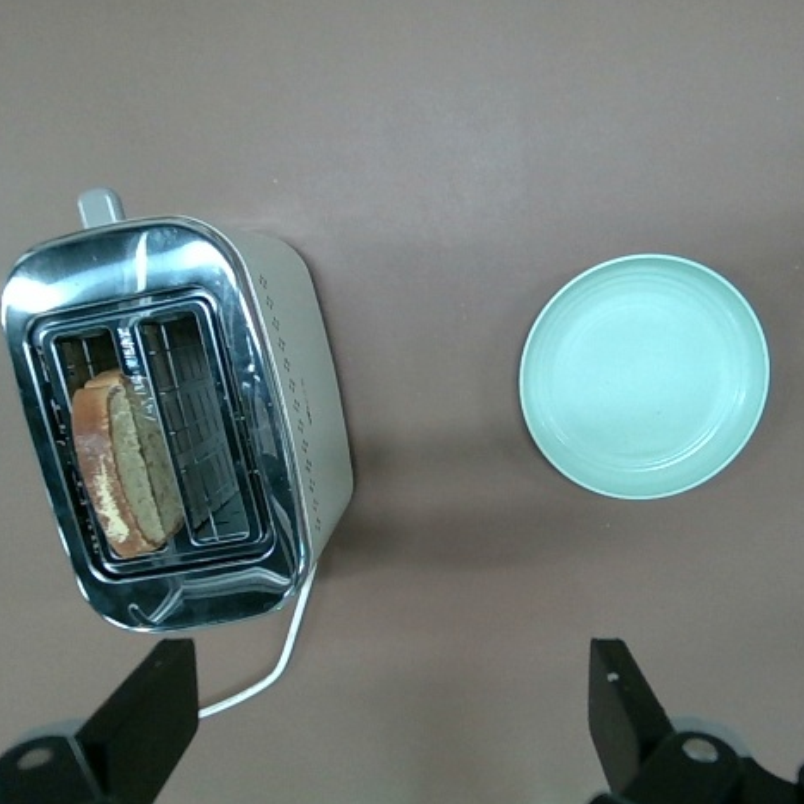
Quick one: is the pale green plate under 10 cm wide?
no

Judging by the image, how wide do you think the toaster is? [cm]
21.1 cm

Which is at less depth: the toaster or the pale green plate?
the toaster

